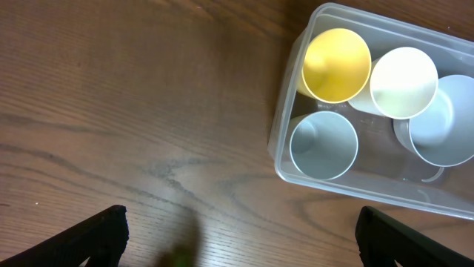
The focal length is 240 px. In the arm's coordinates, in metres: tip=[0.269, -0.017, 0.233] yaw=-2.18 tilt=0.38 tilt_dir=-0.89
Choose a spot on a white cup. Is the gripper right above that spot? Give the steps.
White cup: at (395, 96)
Going straight down, the gripper lands at: (219, 141)
Gap right in the image ≈ 0.201 m
Gap up in the image ≈ 0.061 m
Image right, in the arm's axes = (cos(yaw), sin(yaw)) = (cos(-2.18), sin(-2.18)) = (-0.572, -0.820)
Image up, in the arm's axes = (-sin(yaw), cos(yaw)) = (0.820, -0.572)
Move = gap right * image right + gap up * image up = 0.201 * (-0.572, -0.820) + 0.061 * (0.820, -0.572) = (-0.065, -0.200) m
Target = tip + move = (0.269, -0.017) + (-0.065, -0.200) = (0.204, -0.217) m
Distance to move = sqrt((-0.065)^2 + (-0.200)^2) = 0.210 m
Lined up (within 0.02 m)? 0.210 >= 0.02, so no
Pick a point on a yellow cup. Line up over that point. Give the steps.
Yellow cup: at (338, 61)
Going straight down, the gripper lands at: (219, 141)
Gap right in the image ≈ 0.144 m
Gap up in the image ≈ 0.104 m
Image right, in the arm's axes = (cos(yaw), sin(yaw)) = (cos(-2.18), sin(-2.18)) = (-0.572, -0.820)
Image up, in the arm's axes = (-sin(yaw), cos(yaw)) = (0.820, -0.572)
Move = gap right * image right + gap up * image up = 0.144 * (-0.572, -0.820) + 0.104 * (0.820, -0.572) = (0.003, -0.178) m
Target = tip + move = (0.269, -0.017) + (0.003, -0.178) = (0.272, -0.195) m
Distance to move = sqrt(0.003^2 + (-0.178)^2) = 0.178 m
Lined up before the move (within 0.02 m)? 0.178 >= 0.02, so no
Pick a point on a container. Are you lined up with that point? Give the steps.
Container: at (390, 177)
Going straight down, the gripper lands at: (219, 141)
Gap right in the image ≈ 0.261 m
Gap up in the image ≈ -0.057 m
Image right, in the arm's axes = (cos(yaw), sin(yaw)) = (cos(-2.18), sin(-2.18)) = (-0.572, -0.820)
Image up, in the arm's axes = (-sin(yaw), cos(yaw)) = (0.820, -0.572)
Move = gap right * image right + gap up * image up = 0.261 * (-0.572, -0.820) + (-0.057) * (0.820, -0.572) = (-0.196, -0.181) m
Target = tip + move = (0.269, -0.017) + (-0.196, -0.181) = (0.073, -0.198) m
Distance to move = sqrt((-0.196)^2 + (-0.181)^2) = 0.267 m
Lined up (within 0.02 m)? 0.267 >= 0.02, so no
